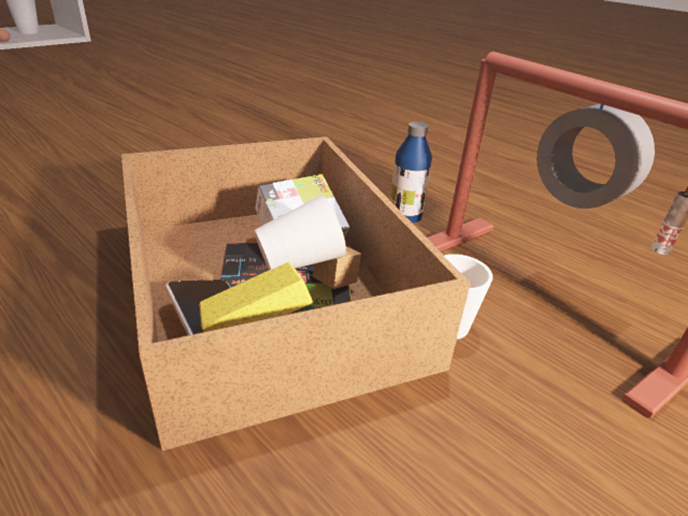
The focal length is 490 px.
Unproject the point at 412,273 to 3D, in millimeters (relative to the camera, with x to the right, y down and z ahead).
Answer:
(78, 18, 568)

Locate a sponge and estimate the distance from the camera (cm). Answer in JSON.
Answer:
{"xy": [257, 300], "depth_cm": 45.7}

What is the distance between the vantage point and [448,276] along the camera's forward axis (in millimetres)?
496

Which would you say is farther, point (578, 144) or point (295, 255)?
point (578, 144)

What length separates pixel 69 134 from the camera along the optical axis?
103.2cm

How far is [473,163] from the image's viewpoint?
69.1 centimetres

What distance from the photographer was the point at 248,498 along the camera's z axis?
410mm

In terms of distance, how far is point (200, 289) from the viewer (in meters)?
0.584

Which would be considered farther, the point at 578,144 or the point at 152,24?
the point at 152,24

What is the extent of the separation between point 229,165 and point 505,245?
44.0 cm

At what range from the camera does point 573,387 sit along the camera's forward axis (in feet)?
1.753

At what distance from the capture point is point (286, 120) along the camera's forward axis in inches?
46.71

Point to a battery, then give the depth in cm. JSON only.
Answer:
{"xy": [672, 225], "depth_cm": 49.9}

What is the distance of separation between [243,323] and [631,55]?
2381 millimetres

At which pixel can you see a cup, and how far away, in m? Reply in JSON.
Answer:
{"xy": [302, 235], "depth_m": 0.554}

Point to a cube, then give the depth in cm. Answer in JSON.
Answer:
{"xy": [339, 270], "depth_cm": 60.6}

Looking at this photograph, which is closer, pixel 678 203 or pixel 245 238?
pixel 678 203

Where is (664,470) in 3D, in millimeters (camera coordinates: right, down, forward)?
(296, 196, 457)

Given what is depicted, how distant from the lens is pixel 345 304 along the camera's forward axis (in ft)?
1.438

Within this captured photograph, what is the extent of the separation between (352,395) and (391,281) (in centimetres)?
17.1

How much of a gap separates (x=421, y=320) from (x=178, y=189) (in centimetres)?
43.3
